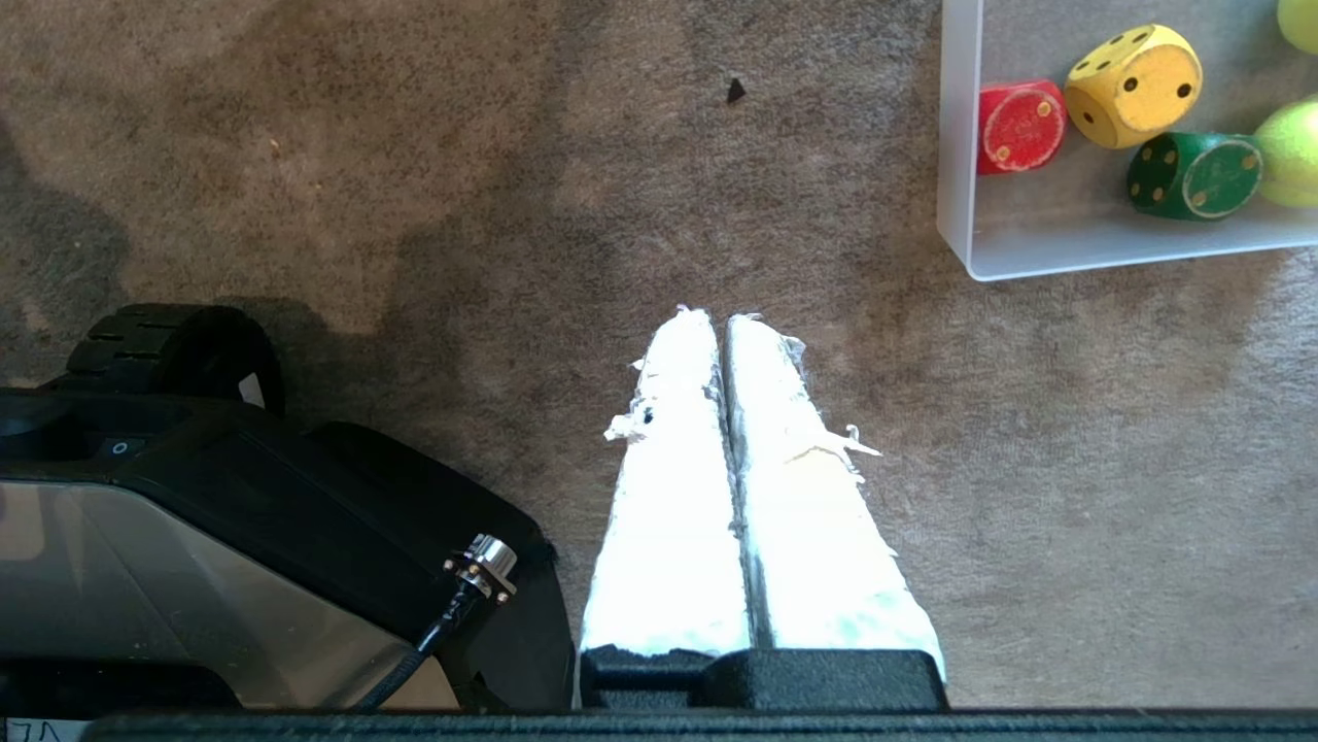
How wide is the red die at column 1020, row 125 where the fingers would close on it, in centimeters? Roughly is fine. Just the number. 5
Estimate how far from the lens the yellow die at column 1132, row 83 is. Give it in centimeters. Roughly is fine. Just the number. 36
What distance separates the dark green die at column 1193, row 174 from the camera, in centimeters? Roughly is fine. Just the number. 38
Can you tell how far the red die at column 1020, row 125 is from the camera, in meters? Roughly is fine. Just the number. 0.37
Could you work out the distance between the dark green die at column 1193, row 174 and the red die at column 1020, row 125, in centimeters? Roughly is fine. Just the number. 11
